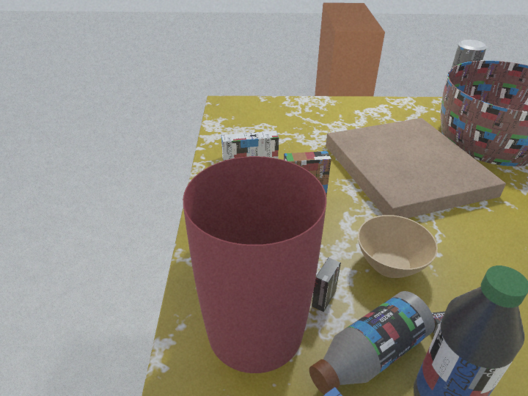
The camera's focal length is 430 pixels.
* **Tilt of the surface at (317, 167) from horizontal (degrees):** 90
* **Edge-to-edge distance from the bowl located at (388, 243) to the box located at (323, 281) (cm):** 4
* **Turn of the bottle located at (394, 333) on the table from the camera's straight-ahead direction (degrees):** 55
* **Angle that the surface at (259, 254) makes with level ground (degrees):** 90
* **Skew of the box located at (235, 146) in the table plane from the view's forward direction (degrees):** 80
